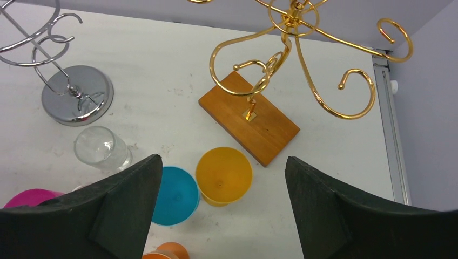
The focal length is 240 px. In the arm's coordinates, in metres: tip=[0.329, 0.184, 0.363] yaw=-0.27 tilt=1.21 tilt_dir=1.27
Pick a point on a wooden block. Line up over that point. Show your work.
Wooden block: pixel (264, 134)
Going straight down, the gripper lands at: (213, 192)
Error right in the picture ≈ 0.114 m
Error up in the picture ≈ 0.129 m
Picture right, in the arm's axes = (cos(yaw), sin(yaw)) = (cos(-0.27), sin(-0.27)) = (0.964, -0.267)
Picture up, in the arm's axes = (-sin(yaw), cos(yaw)) = (0.267, 0.964)
Move = error right × picture right + error up × picture up = 0.114 × (0.964, -0.267) + 0.129 × (0.267, 0.964) = (0.144, 0.094) m
Goal = tip + move = (0.329, 0.184) + (0.144, 0.094) = (0.473, 0.278) m
Length of the move = √(0.144² + 0.094²) = 0.172 m
Lined up before moving (within 0.02 m)? 0.172 ≥ 0.02, so no
